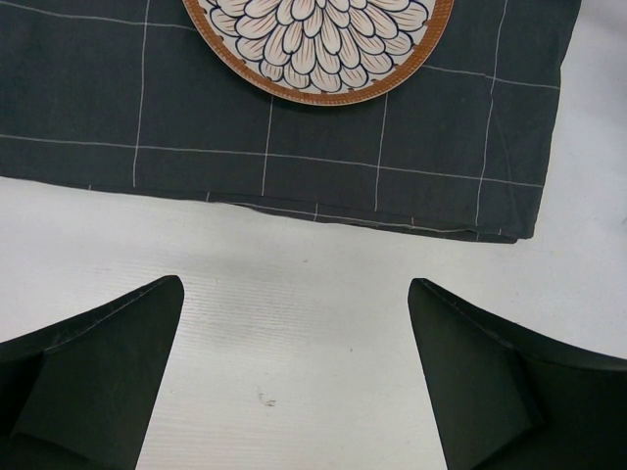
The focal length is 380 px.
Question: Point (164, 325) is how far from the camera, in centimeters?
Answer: Roughly 13.1 cm from the viewpoint.

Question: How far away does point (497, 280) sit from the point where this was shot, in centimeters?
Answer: 36.3 cm.

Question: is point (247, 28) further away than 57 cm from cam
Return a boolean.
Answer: False

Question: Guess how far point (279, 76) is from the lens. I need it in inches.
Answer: 11.2 in, roughly.

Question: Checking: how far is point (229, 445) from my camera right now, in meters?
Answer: I'd estimate 0.334 m.

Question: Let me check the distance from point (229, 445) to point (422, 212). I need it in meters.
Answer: The distance is about 0.264 m.

